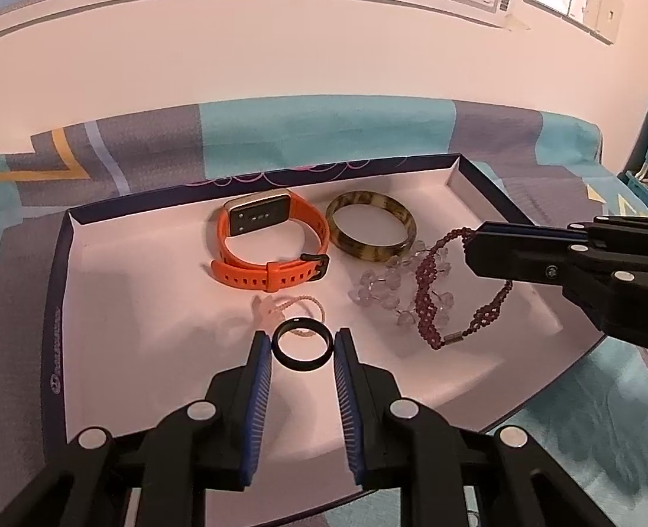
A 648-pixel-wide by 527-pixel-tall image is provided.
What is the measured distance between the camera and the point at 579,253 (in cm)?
10.4

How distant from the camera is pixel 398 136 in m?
0.330

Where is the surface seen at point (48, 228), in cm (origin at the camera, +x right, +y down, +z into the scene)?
(-19.2, -2.3, 20.0)

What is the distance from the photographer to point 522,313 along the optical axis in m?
0.212

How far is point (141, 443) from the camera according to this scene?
70 mm

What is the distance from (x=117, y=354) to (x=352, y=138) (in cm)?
25.7

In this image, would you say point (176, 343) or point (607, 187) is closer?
point (176, 343)

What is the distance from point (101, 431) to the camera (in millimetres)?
65

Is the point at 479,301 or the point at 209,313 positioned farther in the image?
the point at 479,301

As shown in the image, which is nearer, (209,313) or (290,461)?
(290,461)

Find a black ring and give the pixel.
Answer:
[301, 345]

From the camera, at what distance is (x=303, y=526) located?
12.0 centimetres

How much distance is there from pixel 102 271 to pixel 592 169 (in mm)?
584

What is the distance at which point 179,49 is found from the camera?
0.223 meters

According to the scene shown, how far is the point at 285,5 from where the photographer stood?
0.228m

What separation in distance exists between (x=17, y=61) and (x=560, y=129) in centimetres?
63.2

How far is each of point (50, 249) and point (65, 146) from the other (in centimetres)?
8.8

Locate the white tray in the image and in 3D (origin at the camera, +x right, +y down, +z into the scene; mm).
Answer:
(120,281), at (-116, 11, 184)

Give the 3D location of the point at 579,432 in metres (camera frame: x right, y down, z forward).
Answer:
(0.150, 0.099, 0.156)
